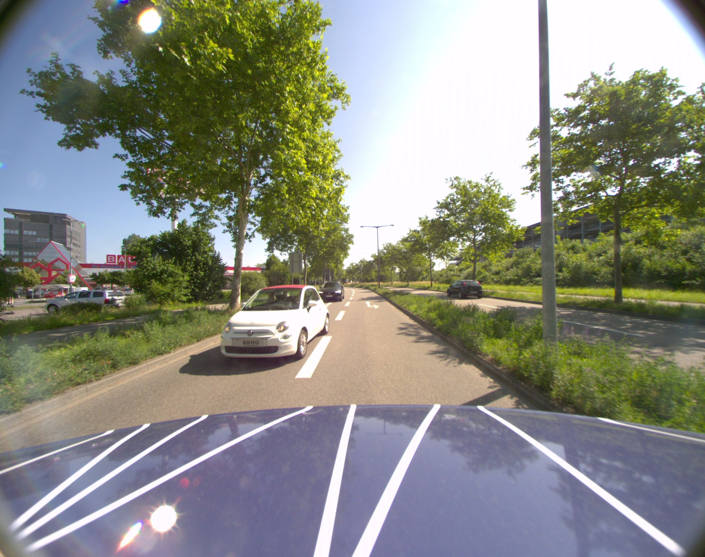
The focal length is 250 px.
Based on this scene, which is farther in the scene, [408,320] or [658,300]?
[658,300]

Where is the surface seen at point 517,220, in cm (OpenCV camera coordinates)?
(1519, -558, 2298)

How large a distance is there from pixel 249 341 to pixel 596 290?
27.5 m

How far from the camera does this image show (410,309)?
1180 cm

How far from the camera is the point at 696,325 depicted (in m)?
7.38

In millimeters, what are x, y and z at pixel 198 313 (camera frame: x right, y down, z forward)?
(-6374, 1311, 10184)

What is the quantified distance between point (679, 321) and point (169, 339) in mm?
14955

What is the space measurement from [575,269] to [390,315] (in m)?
26.2

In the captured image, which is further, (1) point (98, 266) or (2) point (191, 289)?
(1) point (98, 266)

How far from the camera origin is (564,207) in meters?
14.0

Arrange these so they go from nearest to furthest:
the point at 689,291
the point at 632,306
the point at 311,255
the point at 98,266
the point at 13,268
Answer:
the point at 13,268 < the point at 632,306 < the point at 689,291 < the point at 311,255 < the point at 98,266

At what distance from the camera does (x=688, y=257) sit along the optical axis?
62.0 ft

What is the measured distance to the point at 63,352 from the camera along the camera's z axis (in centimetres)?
622

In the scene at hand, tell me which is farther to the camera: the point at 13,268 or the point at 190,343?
the point at 13,268

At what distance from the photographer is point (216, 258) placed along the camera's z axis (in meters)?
20.6

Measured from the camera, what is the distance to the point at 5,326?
961 cm

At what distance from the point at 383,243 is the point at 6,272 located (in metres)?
69.3

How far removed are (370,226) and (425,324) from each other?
31885 millimetres

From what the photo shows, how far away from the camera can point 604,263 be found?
2476 centimetres

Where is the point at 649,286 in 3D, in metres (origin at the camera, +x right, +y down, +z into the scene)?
(22.94, 0.43, 19.22)

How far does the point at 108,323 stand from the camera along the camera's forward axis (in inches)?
451

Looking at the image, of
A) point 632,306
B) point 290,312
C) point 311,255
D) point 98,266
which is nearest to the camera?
point 290,312

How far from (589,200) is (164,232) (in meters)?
28.1
